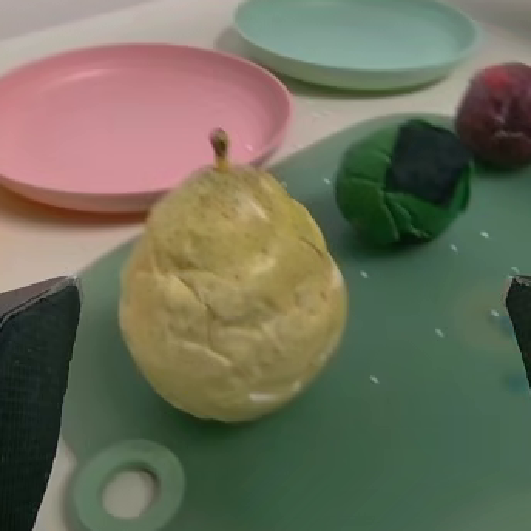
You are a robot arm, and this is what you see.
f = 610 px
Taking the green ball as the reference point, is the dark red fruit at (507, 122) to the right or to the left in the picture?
Right
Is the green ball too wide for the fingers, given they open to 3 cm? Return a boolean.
True
